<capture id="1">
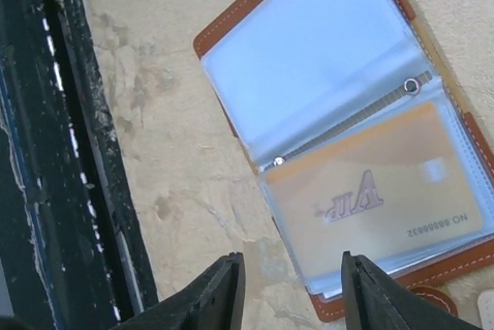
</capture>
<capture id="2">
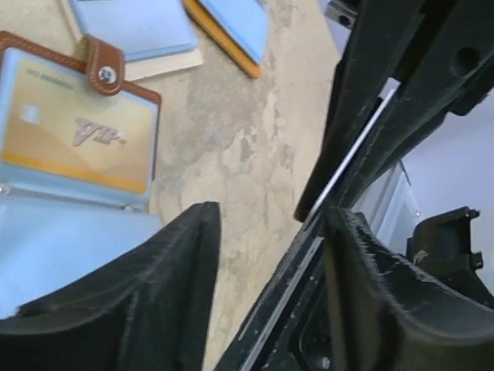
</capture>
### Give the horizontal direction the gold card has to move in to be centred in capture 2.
right

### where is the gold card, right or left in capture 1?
right

